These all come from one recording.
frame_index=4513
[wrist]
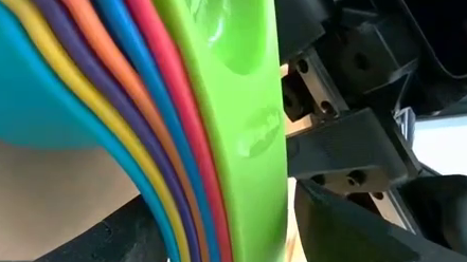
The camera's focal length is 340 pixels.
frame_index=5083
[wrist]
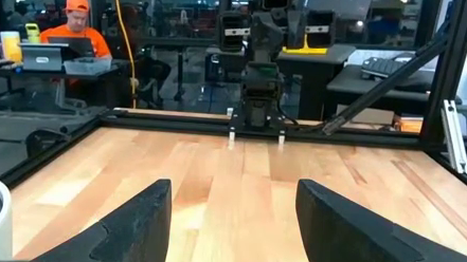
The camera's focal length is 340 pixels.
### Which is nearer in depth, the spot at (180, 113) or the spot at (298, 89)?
the spot at (180, 113)

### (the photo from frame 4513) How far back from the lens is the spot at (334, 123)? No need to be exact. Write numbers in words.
one hundred twenty-three millimetres

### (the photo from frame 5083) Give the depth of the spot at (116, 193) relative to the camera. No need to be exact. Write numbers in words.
four hundred ninety-six millimetres

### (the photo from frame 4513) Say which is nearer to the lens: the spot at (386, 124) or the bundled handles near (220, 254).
the bundled handles near (220, 254)

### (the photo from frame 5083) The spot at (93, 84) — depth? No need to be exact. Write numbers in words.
two thousand three hundred thirty-two millimetres

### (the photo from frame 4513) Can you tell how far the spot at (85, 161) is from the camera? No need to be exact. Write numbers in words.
one hundred twenty millimetres

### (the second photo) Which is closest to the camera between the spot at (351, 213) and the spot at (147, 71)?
the spot at (351, 213)

